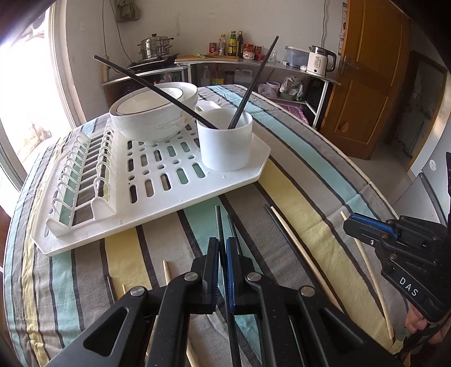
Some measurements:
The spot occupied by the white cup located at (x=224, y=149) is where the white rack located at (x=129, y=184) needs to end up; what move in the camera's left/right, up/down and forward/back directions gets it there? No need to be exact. right: 130 mm; up: 36 mm; back: 19 mm
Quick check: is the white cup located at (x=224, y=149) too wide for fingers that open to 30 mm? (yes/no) yes
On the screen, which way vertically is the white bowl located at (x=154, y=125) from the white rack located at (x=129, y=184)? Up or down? up
